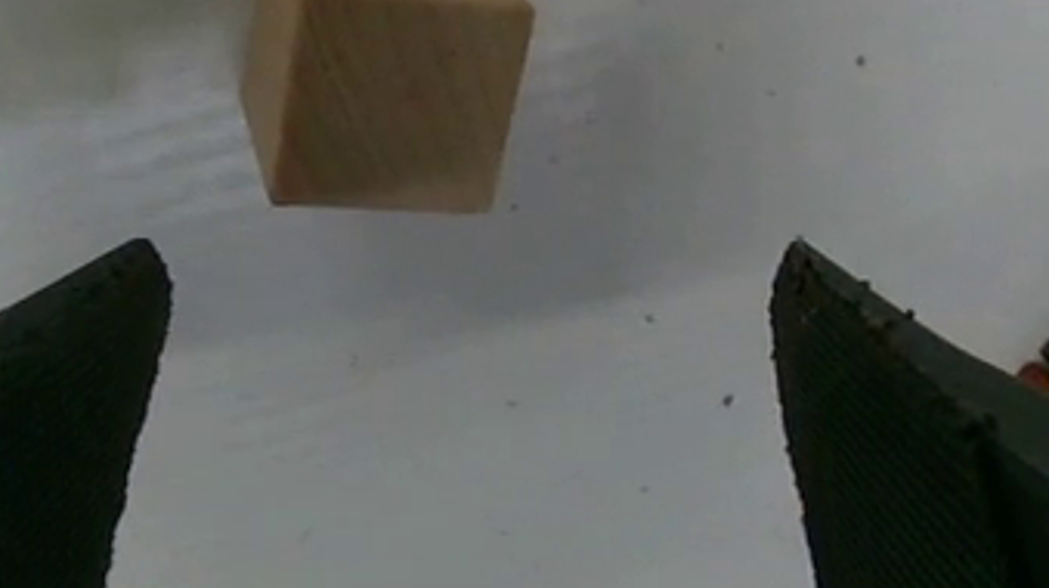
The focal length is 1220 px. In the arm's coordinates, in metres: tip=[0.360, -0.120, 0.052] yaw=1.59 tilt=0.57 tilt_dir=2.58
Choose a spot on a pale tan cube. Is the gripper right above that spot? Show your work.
Pale tan cube: pixel (391, 35)
Spot straight below the gripper: (434, 216)
Offset right in the image ~ -0.005 m
Offset up in the image ~ 0.026 m
Image right, in the arm's axes = (cos(yaw), sin(yaw)) = (cos(1.59), sin(1.59)) = (-0.019, 1.000)
Image up, in the arm's axes = (-sin(yaw), cos(yaw)) = (-1.000, -0.019)
Move = offset right * image right + offset up * image up = -0.005 * (-0.019, 1.000) + 0.026 * (-1.000, -0.019) = (-0.026, -0.005) m
Goal = tip + move = (0.360, -0.120) + (-0.026, -0.005) = (0.334, -0.125) m
Distance to move = sqrt((-0.026)**2 + (-0.005)**2) = 0.026 m
Lined up (within 0.02 m)? 0.026 >= 0.02, so no
